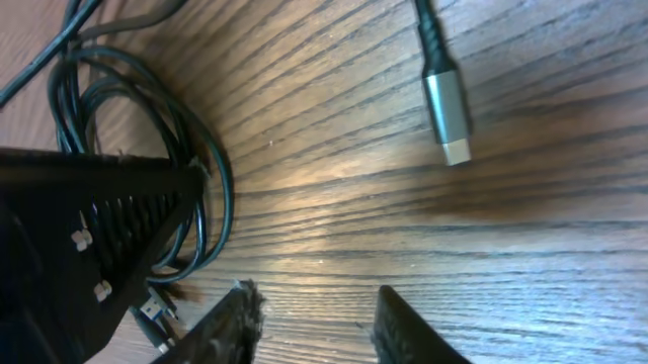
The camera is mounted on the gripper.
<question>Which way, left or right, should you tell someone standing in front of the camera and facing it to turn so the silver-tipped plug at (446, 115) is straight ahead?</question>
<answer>Left.</answer>
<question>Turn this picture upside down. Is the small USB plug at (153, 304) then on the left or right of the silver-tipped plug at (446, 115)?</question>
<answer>Right.</answer>
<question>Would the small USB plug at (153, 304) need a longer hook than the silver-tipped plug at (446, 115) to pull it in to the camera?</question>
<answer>Yes.</answer>
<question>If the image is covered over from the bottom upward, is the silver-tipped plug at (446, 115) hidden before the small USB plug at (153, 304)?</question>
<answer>No.</answer>
